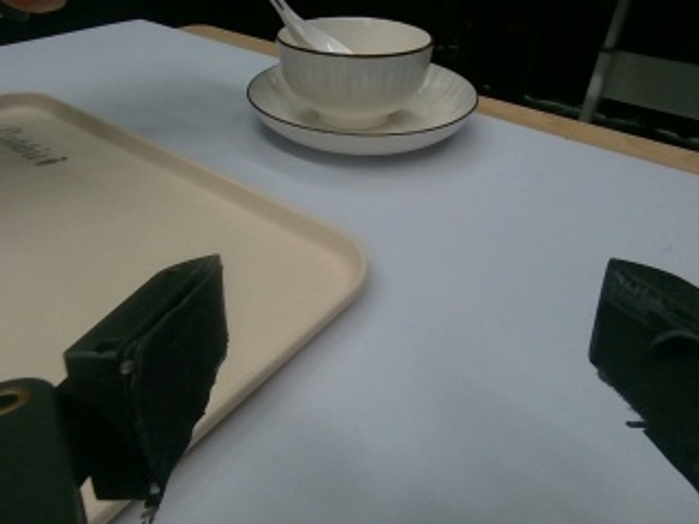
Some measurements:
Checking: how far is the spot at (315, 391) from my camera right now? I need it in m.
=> 0.193 m or so.
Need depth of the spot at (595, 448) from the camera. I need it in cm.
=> 17.4 cm.
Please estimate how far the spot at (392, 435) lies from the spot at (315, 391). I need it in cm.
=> It's about 3.5 cm.
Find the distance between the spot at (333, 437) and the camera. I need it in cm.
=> Depth: 17.7 cm.
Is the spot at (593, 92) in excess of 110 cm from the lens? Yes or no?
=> yes
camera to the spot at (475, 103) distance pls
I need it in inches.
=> 13.7 in, roughly.
